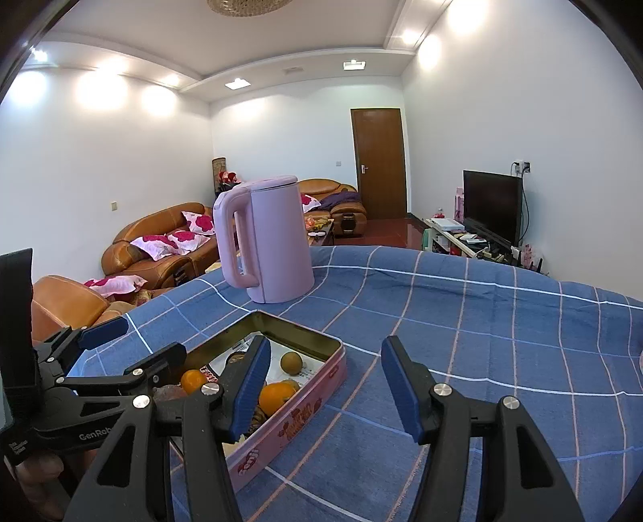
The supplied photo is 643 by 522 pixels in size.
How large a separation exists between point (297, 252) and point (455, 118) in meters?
2.563

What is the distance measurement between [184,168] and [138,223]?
5.189 ft

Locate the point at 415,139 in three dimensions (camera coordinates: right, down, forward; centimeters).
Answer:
(145.1, -217.3, 330.9)

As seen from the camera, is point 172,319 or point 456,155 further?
point 456,155

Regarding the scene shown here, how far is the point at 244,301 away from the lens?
0.456 m

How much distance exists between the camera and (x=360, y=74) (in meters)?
3.232

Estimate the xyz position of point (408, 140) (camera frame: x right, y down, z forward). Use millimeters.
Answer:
(1482, -2404, 3710)

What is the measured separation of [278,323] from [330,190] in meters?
3.734

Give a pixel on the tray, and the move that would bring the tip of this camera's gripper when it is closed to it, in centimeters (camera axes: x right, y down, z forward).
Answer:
(293, 418), offset (-2.8, 8.9, 6.3)

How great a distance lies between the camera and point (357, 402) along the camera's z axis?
230 mm

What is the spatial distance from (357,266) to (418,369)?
379 mm

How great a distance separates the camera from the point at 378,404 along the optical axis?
223 mm

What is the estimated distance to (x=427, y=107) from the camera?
8.193ft

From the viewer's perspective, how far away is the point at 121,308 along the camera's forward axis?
81.5 centimetres

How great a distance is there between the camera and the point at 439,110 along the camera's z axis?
2200 millimetres

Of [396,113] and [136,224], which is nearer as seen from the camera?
[136,224]

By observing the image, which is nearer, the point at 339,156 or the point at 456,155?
the point at 456,155

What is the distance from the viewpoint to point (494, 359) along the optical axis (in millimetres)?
243
